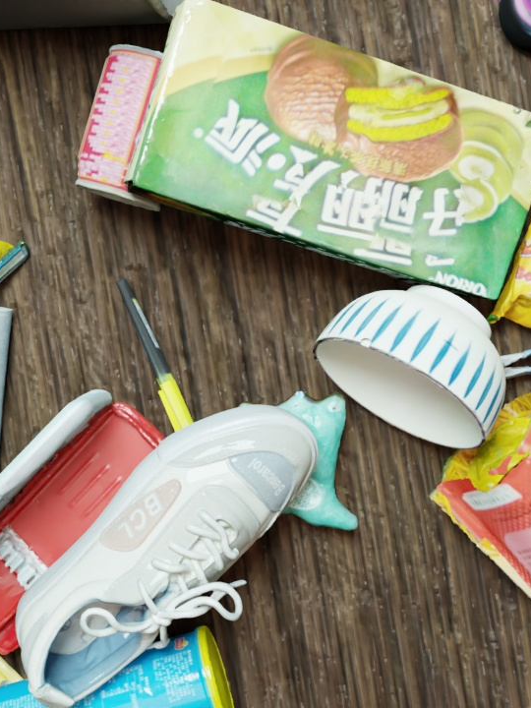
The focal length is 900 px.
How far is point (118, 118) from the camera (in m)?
0.570
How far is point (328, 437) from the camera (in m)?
0.599
